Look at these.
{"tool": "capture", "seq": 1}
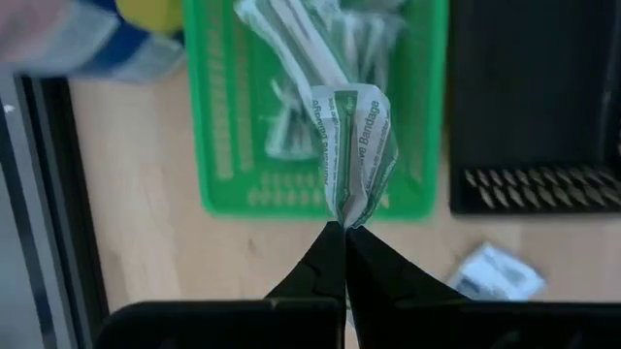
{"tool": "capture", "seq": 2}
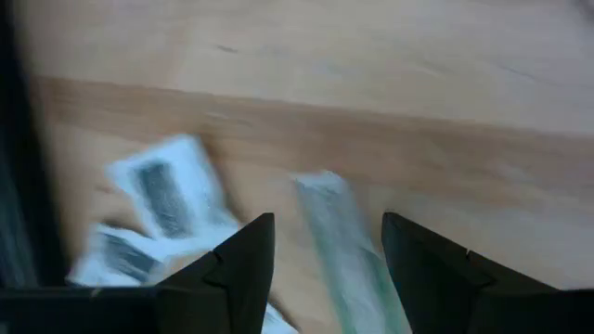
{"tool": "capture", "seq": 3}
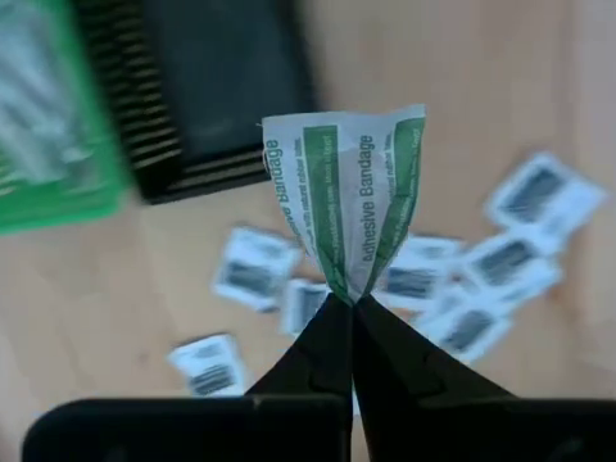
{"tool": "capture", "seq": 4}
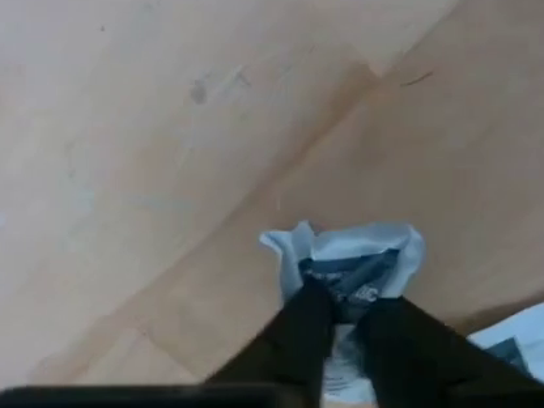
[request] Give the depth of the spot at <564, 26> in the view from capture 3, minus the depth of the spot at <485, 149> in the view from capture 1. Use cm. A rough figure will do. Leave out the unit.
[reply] 4
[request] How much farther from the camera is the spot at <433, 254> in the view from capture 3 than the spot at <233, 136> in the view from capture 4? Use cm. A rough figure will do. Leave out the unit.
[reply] 18
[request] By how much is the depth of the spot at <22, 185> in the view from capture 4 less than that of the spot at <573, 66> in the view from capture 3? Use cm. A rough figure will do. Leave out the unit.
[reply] 13
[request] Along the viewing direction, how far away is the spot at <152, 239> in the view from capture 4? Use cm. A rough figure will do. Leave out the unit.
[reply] 10
